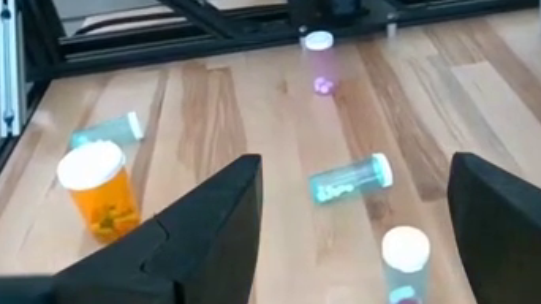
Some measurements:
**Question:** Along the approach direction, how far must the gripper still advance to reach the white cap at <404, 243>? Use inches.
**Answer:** ~5.7in

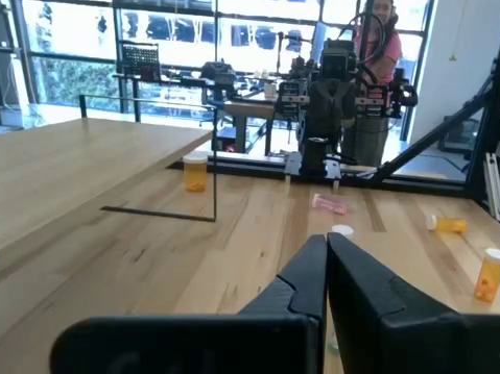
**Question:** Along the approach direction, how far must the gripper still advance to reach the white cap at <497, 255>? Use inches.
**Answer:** ~9.5in

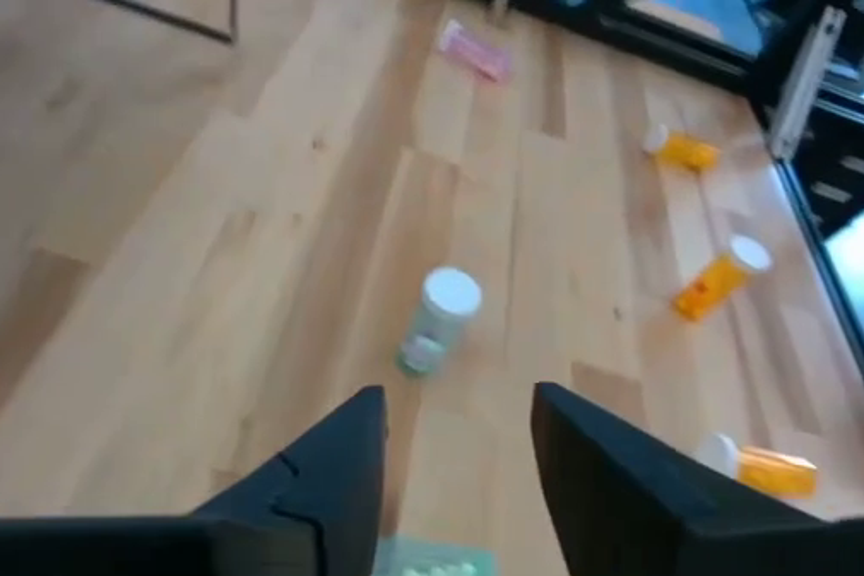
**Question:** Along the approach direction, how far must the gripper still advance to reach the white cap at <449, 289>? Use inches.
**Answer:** ~5.8in

